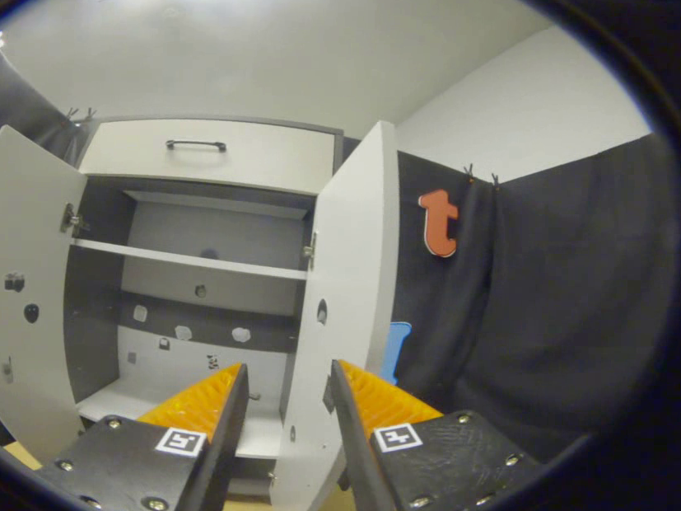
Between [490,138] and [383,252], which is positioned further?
[490,138]

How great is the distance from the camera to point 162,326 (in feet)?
1.91

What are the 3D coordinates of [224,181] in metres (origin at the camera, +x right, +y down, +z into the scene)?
(-0.186, -0.140, 0.386)

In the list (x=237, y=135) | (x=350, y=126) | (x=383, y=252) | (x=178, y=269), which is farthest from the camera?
(x=350, y=126)

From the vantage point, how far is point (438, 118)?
173.8 centimetres

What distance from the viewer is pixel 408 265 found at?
0.84 metres

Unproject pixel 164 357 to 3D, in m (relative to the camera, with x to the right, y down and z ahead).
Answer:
(-0.481, 0.337, 0.570)

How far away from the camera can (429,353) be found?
2.739ft

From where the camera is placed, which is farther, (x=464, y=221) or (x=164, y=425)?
(x=464, y=221)

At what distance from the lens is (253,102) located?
6.440ft

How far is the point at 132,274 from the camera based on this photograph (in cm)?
56.9

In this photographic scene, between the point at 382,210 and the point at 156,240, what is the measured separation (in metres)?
0.66

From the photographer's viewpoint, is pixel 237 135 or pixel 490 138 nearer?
pixel 237 135

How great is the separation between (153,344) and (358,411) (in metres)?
0.74

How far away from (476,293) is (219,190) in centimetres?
90.4

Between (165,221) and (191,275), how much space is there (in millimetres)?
190

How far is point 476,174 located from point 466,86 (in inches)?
40.76

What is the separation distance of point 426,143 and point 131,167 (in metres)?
2.01

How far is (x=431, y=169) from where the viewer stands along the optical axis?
94.0cm

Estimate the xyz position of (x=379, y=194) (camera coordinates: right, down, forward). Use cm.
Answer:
(3.2, -5.4, 20.3)

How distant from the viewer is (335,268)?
0.931ft

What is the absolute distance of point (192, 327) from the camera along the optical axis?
0.61m

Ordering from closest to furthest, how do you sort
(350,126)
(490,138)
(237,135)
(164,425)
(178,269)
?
(164,425) < (237,135) < (178,269) < (490,138) < (350,126)
